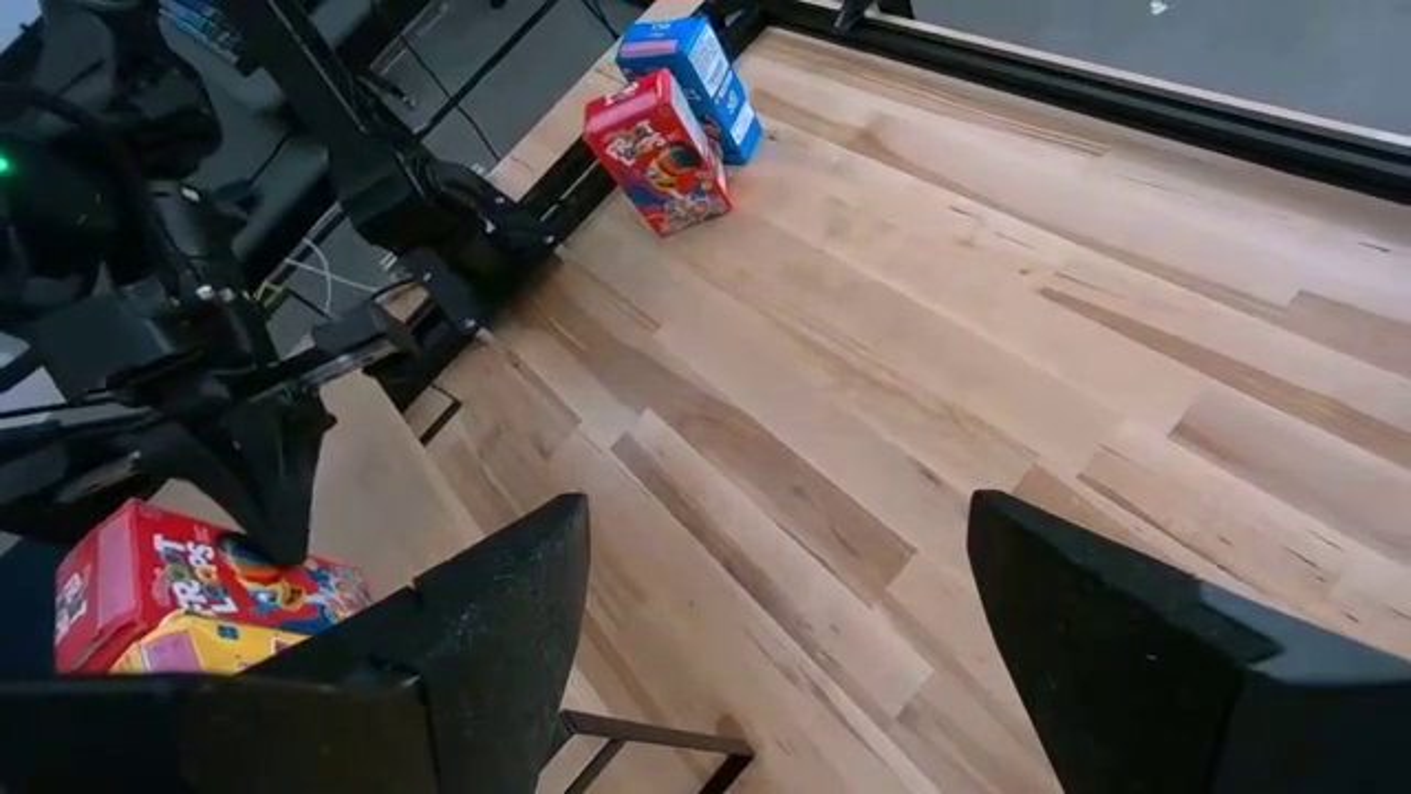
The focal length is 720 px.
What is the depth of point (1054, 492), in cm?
40.5
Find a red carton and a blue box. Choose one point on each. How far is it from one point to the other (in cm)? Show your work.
Red carton: at (644, 133), depth ≈ 54.8 cm
Blue box: at (673, 45), depth ≈ 54.7 cm
Gap across the image ≈ 7.1 cm
Depth gap = 54.8 - 54.7 = 0.1 cm
Total distance = sqrt(gap across the image^2 + depth gap^2) = sqrt(7.1^2 + 0.1^2) = 7.1 cm
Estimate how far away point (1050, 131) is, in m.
0.518
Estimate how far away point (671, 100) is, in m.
0.530
